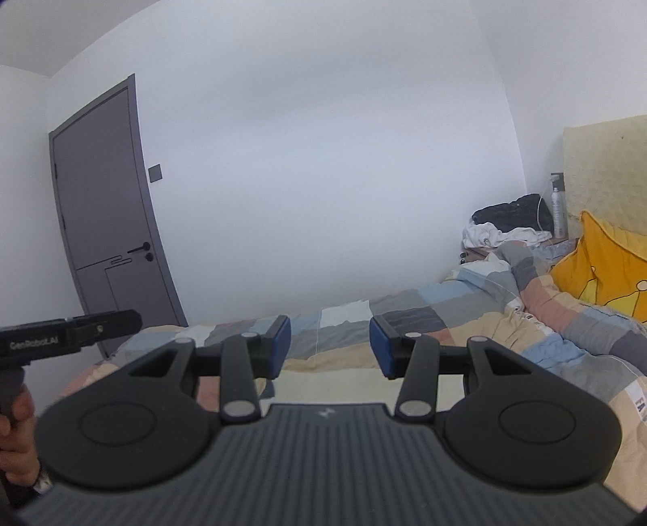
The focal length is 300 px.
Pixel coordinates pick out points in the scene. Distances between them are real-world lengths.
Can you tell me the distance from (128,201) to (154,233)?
277mm

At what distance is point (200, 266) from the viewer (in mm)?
1489

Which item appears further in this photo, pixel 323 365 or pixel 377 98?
pixel 377 98

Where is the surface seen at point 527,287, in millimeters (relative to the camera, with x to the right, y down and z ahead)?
(511, 86, 655)

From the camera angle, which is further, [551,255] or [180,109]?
[180,109]

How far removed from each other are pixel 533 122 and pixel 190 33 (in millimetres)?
1873

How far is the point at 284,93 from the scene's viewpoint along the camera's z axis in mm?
1287

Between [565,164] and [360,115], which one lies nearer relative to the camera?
[565,164]

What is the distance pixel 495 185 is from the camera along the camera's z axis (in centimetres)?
129.3

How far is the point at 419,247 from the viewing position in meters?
1.377

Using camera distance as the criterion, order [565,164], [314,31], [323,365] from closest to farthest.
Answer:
1. [323,365]
2. [565,164]
3. [314,31]

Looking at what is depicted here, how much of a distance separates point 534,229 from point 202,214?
5.135 ft

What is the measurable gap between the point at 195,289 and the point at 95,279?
84.8 centimetres

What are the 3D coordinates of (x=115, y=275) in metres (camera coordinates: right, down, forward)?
(-1.357, 0.135, 1.555)

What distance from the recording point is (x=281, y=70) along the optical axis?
1262mm

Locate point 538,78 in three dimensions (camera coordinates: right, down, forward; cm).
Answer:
(92.9, -78.0, 92.8)

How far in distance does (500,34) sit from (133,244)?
230.6 cm

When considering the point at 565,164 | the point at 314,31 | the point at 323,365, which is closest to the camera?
the point at 323,365

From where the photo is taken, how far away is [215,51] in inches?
49.43

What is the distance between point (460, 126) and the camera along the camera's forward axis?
1.254m

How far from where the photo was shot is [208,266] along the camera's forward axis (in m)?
1.483

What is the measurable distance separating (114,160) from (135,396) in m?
1.955

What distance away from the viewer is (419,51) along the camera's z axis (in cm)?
119.0
